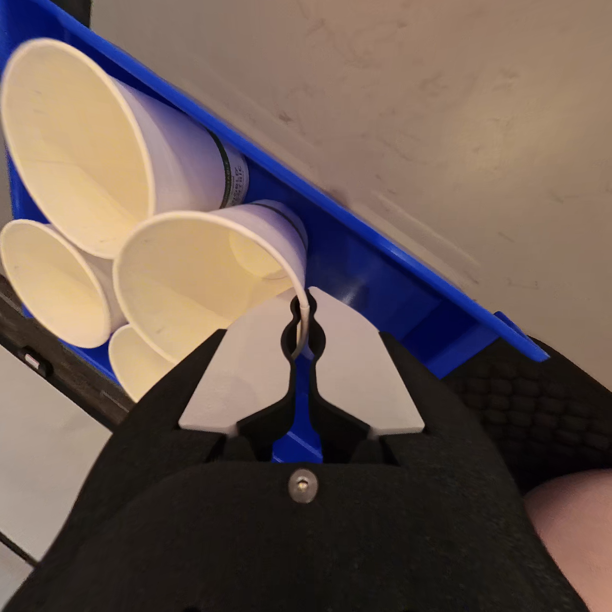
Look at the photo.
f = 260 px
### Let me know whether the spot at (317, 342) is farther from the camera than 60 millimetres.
yes

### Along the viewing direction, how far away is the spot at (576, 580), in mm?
168 millimetres

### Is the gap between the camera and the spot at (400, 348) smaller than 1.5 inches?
no

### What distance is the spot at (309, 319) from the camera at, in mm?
121 millimetres

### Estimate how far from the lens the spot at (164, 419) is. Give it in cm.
6.5 centimetres

